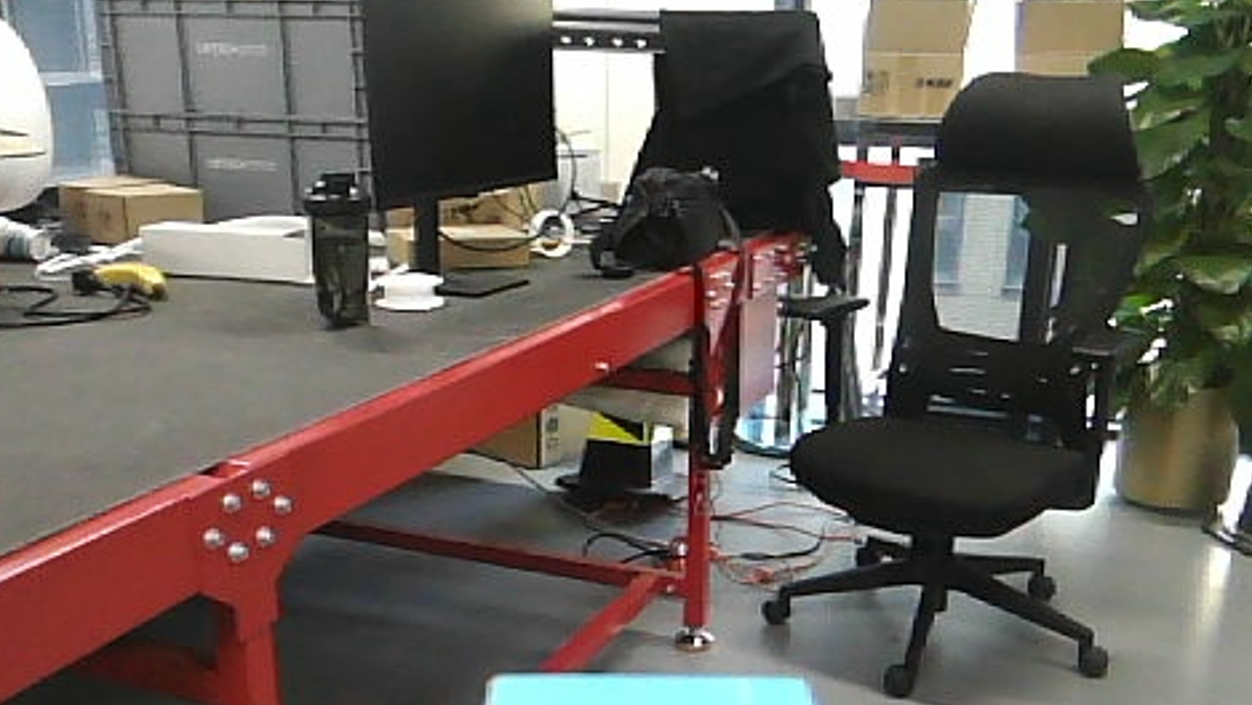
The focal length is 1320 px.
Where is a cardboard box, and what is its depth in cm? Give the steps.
Location: (916, 33)
Opposite edges: (865, 50), (963, 63)
Apparent span = √((963 - 865)² + (63 - 50)²) = 99 px
Real span ≈ 23.2 cm
Depth = focal length × real span / apparent span = 1320 × 23.2 / 99 = 309.3 cm
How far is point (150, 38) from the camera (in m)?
2.345
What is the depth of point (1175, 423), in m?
3.090
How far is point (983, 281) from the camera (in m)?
2.564
